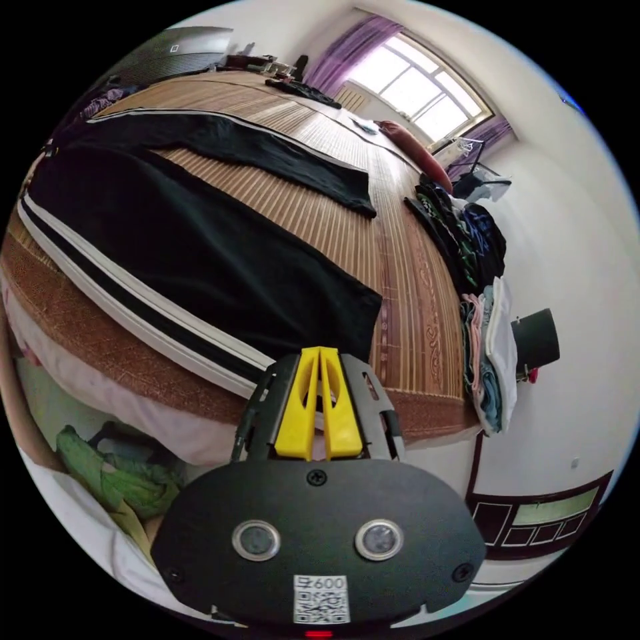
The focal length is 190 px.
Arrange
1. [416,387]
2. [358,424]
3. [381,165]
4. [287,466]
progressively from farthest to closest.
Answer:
1. [381,165]
2. [416,387]
3. [358,424]
4. [287,466]

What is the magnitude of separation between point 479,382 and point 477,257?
0.494 metres

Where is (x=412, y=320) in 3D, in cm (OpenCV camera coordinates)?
(18.4, -1.4, 33.3)

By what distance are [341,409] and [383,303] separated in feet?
0.957

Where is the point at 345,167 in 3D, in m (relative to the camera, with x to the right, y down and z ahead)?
(0.084, -0.464, 0.430)

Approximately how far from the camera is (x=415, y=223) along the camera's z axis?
48.9 centimetres

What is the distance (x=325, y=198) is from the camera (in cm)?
36.5

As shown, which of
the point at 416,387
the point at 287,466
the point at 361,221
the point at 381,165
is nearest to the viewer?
the point at 287,466

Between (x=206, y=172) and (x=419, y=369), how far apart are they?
531 mm

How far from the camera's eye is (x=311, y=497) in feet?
0.125

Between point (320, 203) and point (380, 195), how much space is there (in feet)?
0.886

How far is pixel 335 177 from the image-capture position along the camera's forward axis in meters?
0.414

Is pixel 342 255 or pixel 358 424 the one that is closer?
pixel 358 424

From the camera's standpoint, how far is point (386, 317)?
0.320 meters

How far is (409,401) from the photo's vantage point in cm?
26.7

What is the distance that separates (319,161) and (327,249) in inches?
12.93

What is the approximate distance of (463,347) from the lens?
0.419m

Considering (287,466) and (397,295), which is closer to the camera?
(287,466)

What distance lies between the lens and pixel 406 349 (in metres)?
0.305

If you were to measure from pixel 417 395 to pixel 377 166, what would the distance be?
2.705 feet

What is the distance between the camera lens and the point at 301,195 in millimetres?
334

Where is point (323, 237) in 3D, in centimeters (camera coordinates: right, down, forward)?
(1.3, -16.5, 32.2)

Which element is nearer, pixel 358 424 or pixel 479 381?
pixel 358 424
